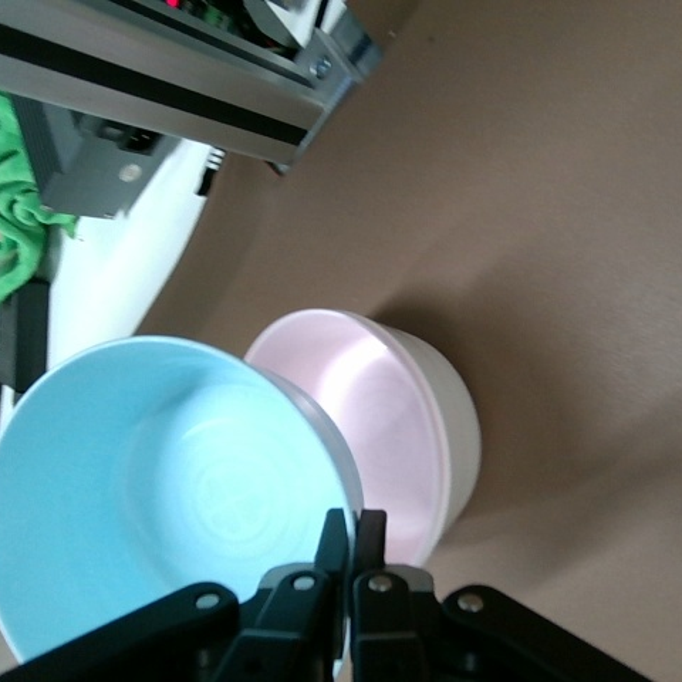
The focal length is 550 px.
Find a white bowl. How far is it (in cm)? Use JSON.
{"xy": [394, 397], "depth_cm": 26.8}
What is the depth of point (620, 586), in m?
0.21
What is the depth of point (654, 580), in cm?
20.5
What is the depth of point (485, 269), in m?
0.24
